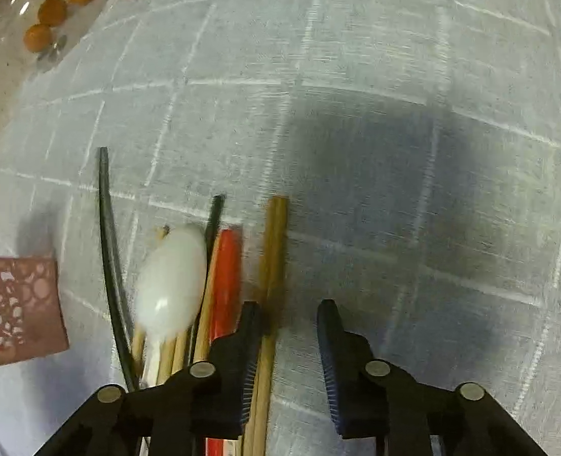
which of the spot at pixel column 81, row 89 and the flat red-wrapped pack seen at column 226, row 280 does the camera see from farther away The spot at pixel column 81, row 89 is the farther one.
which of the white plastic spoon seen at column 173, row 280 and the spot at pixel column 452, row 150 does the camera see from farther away The white plastic spoon seen at column 173, row 280 is the farther one.
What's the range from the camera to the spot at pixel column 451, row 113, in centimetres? 11.5 cm.
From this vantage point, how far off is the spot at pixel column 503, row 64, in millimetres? Looks like 107 mm.
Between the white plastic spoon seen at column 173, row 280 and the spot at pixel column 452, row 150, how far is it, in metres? Roughly 0.137 m in a straight line.
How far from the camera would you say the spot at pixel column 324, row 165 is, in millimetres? Looks like 132 mm.
